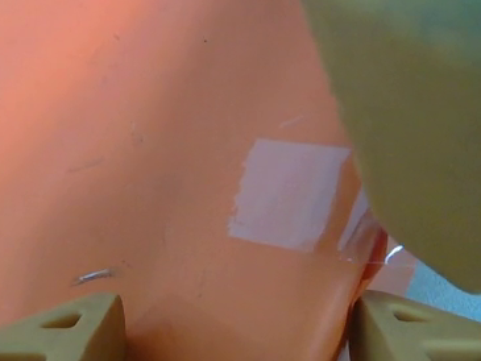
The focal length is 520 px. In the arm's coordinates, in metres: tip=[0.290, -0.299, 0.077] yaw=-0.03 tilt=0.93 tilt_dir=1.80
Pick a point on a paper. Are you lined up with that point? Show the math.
Paper: at (13, 79)
Spot straight below the gripper: (235, 315)
Error right in the image ≈ -0.054 m
Error up in the image ≈ 0.054 m
Image right, in the arm's axes = (cos(yaw), sin(yaw)) = (cos(-0.03), sin(-0.03)) = (1.000, -0.030)
Image up, in the arm's axes = (-sin(yaw), cos(yaw)) = (0.030, 1.000)
Move = error right × image right + error up × image up = -0.054 × (1.000, -0.030) + 0.054 × (0.030, 1.000) = (-0.052, 0.056) m
Target = tip + move = (0.290, -0.299) + (-0.052, 0.056) = (0.238, -0.243) m
Distance to move = √((-0.052)² + 0.056²) = 0.076 m
Lined up (within 0.02 m)? 0.076 ≥ 0.02, so no
